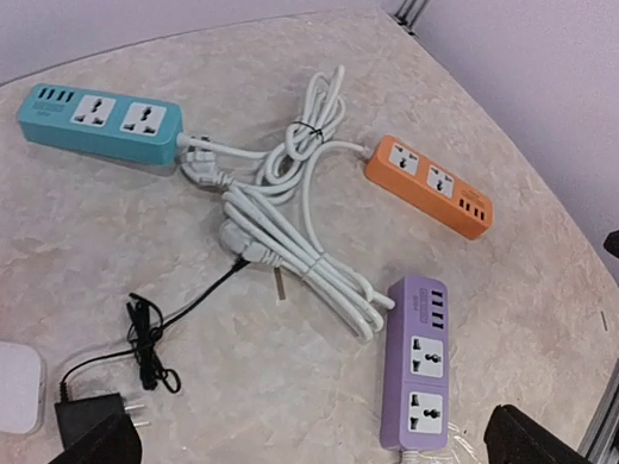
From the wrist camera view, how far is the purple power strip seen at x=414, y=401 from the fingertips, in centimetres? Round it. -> 26
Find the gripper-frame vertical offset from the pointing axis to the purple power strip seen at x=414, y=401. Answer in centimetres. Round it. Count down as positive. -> 18
